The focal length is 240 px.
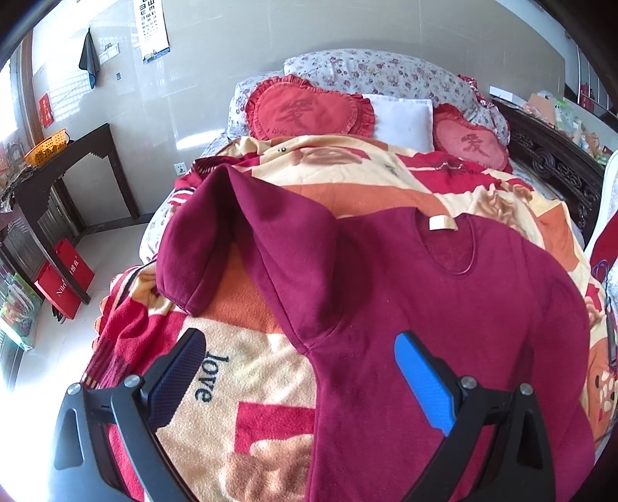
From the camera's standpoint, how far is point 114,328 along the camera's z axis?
0.744 ft

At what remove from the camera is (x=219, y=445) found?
16.1cm

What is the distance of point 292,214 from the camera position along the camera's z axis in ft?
0.831

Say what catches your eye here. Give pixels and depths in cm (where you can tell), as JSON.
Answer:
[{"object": "white pillow", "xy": [402, 116], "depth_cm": 66.4}, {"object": "dark side table", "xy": [66, 166]}, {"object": "patterned blanket", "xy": [247, 371], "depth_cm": 21.2}]

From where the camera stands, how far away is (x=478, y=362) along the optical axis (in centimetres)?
18.9

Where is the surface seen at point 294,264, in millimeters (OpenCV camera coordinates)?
(-4, 1, 241)

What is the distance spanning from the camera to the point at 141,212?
4.928ft

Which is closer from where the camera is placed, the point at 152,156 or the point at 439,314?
the point at 439,314

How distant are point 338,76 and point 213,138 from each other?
789 millimetres

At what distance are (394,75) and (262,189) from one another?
0.889 metres

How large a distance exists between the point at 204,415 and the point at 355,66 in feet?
3.551

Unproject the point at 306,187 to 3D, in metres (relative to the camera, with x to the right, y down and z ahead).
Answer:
(0.014, -0.123, 0.367)

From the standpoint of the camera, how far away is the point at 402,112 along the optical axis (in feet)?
2.180

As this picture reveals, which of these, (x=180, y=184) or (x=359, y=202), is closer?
(x=359, y=202)

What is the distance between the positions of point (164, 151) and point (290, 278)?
1.444 metres

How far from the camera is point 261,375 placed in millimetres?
211

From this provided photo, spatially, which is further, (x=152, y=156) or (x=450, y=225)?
(x=152, y=156)

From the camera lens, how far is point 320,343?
0.721 ft
